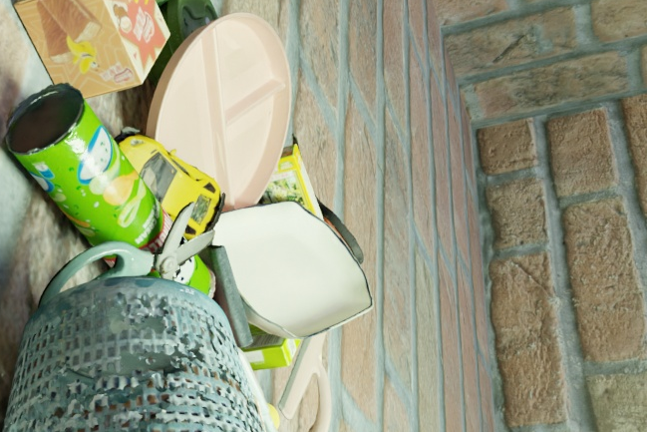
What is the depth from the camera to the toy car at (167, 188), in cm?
83.9
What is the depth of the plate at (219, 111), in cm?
93.6
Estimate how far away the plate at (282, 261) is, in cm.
98.9
